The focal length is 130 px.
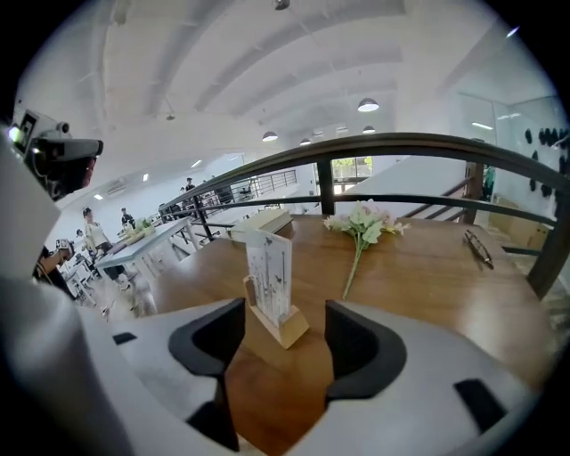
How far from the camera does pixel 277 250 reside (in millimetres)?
136

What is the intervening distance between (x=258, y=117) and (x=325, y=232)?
225.69 inches

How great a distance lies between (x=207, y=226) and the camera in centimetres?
142.1

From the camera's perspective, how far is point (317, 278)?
0.794ft

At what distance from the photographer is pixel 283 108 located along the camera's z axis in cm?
374.9

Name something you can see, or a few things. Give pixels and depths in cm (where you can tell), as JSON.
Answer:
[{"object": "card stand", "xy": [270, 285], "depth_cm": 15.9}, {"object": "table", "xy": [427, 266]}]

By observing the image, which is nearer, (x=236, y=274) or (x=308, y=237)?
(x=236, y=274)

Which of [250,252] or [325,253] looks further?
[325,253]

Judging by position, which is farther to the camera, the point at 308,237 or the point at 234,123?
the point at 234,123

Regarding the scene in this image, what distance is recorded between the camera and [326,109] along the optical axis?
3.807m

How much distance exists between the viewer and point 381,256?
0.815 feet

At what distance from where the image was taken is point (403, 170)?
1.275 metres

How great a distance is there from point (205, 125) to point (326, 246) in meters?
5.304

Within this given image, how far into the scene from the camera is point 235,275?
303 millimetres

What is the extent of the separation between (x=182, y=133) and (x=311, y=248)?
199.54 inches

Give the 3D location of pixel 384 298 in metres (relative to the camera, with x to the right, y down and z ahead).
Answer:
(0.151, 0.102, 0.166)

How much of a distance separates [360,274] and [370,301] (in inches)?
2.32

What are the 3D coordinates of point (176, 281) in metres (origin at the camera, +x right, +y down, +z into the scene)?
(-0.310, 0.142, 0.311)
